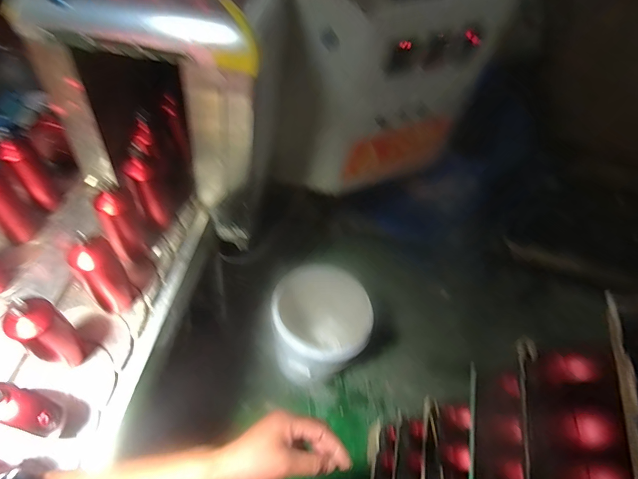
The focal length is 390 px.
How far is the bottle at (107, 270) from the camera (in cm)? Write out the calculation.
Opposite edges: (78, 237), (124, 312)
Physical span: about 16.9 cm
Apparent span = sqrt((124 - 78)^2 + (312 - 237)^2) = 88 px
Distance = focal length * physical span / apparent span = 390 * 16.9 / 88 = 74.9 cm
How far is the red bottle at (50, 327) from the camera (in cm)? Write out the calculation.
Opposite edges: (8, 305), (85, 358)
Physical span: about 16.4 cm
Apparent span = sqrt((85 - 8)^2 + (358 - 305)^2) = 93 px
Distance = focal length * physical span / apparent span = 390 * 16.4 / 93 = 68.8 cm
